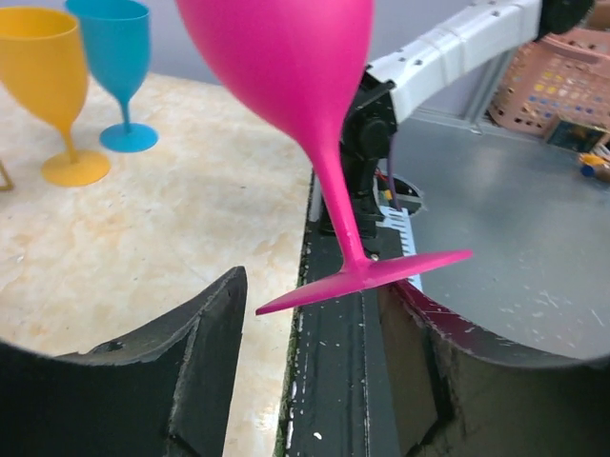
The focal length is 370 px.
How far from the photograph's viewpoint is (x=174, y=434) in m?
0.074

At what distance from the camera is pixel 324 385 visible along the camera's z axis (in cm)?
30.9

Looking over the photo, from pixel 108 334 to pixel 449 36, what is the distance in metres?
0.446

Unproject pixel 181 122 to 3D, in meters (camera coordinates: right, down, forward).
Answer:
(-0.197, -0.164, 0.570)

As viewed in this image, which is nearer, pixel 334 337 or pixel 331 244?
pixel 334 337

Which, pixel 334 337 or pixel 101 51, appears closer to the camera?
pixel 334 337

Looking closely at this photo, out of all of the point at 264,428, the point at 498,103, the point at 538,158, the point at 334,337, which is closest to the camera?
the point at 264,428

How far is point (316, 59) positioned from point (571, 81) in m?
0.735

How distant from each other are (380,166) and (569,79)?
399 millimetres

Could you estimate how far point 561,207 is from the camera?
0.564 m

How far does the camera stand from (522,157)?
0.662 meters

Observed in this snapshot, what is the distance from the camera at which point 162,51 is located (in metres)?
0.690

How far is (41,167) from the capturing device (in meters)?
0.444

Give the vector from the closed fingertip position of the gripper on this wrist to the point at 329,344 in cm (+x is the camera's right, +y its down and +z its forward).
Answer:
(1.7, 8.5, 18.9)

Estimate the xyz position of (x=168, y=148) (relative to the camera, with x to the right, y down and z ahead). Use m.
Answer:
(-0.196, -0.113, 0.514)

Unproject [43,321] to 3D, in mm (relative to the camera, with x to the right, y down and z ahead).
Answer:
(-224, 78, 309)

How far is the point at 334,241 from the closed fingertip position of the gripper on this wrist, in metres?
0.287

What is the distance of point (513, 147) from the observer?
688 mm

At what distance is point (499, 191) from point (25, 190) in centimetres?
62.9

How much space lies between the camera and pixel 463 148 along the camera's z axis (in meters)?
0.653

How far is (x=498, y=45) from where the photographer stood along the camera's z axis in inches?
16.13

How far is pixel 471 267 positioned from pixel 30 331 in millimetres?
441

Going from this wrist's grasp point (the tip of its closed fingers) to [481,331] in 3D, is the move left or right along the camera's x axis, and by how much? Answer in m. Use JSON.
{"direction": "right", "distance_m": 0.038}

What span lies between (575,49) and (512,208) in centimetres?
31.1

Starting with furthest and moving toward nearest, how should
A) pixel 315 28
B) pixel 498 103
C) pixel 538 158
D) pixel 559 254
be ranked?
pixel 498 103 → pixel 538 158 → pixel 559 254 → pixel 315 28

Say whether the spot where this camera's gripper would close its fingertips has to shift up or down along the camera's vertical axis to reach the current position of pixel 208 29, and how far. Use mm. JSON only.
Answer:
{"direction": "up", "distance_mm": 81}
